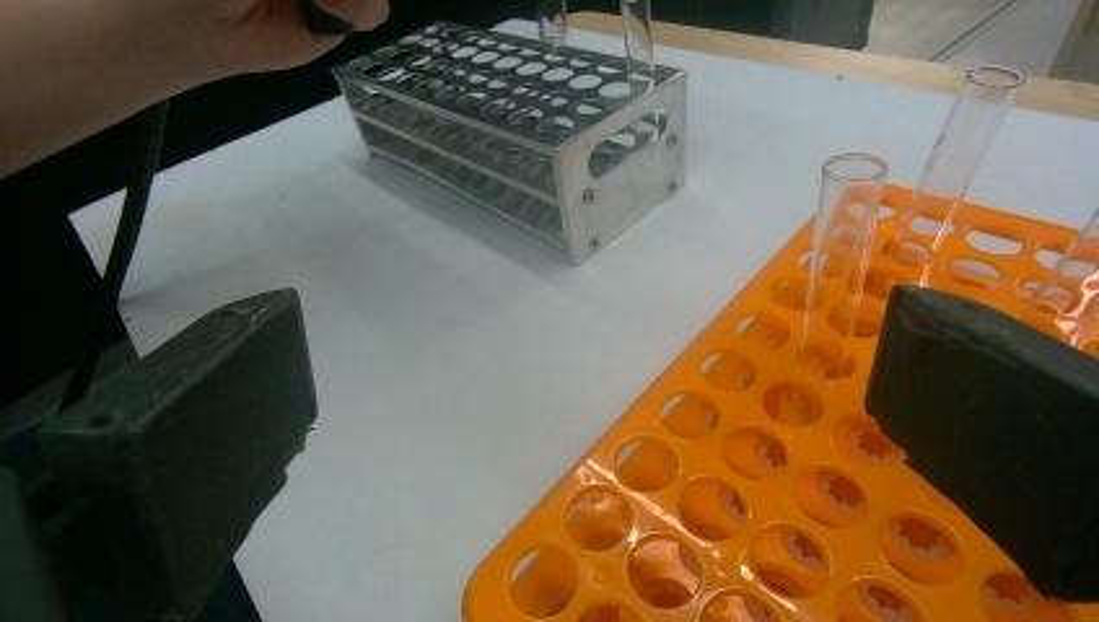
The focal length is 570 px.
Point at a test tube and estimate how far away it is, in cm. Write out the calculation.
Location: (983, 99)
Edges: (906, 262), (999, 68)
Apparent span = √((999 − 906)² + (262 − 68)²) = 215 px
Physical span ≈ 7.0 cm
Distance from the camera = focal length × physical span ÷ apparent span = 570 × 7.0 ÷ 215 = 18.6 cm
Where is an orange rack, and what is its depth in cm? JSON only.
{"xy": [742, 511], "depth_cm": 15.6}
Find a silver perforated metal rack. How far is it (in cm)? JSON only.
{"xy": [543, 130], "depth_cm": 28.5}
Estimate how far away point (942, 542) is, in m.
0.143
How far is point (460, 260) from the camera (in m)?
0.339
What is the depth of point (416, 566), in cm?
20.6
